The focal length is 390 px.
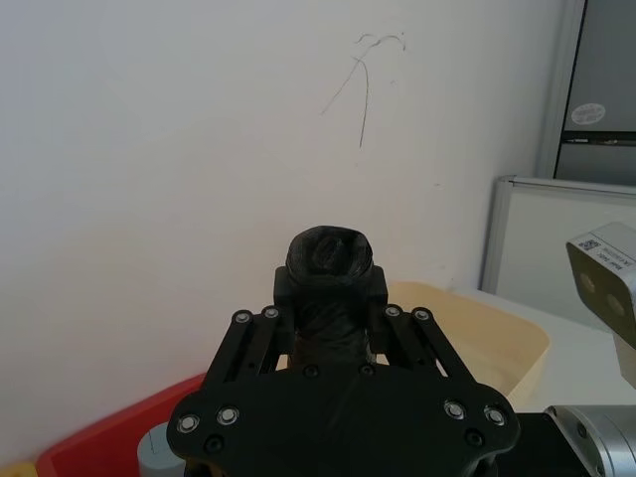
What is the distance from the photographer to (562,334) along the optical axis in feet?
2.292

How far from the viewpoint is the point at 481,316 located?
23.78 inches

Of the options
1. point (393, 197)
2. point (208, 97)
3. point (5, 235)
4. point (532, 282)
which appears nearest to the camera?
point (5, 235)

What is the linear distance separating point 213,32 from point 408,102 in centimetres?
31.3

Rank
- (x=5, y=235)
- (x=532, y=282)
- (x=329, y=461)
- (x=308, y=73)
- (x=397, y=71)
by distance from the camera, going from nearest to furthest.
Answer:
(x=329, y=461) → (x=5, y=235) → (x=308, y=73) → (x=397, y=71) → (x=532, y=282)

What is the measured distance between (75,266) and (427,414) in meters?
0.323

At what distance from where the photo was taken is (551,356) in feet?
2.059

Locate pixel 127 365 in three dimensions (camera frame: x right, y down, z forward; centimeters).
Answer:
(-18.7, 12.9, 37.9)

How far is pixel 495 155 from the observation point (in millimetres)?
823

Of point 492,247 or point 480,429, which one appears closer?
point 480,429

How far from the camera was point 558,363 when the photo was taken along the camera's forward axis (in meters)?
0.609

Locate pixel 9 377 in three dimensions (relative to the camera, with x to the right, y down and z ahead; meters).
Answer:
(-0.248, 0.116, 0.310)

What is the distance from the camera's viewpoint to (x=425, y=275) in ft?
2.460

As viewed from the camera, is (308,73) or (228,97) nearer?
(228,97)

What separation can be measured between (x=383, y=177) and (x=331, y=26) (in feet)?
0.721

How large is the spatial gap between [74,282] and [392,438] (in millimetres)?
322

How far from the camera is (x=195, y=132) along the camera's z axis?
1.174ft

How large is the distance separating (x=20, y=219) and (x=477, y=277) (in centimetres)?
88.9

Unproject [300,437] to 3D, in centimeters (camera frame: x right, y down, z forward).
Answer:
(-0.5, 5.3, 10.0)

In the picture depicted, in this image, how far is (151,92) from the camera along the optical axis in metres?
0.322

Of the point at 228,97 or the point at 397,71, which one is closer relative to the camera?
the point at 228,97

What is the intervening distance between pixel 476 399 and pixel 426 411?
0.015 meters

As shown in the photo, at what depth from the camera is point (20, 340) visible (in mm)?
310
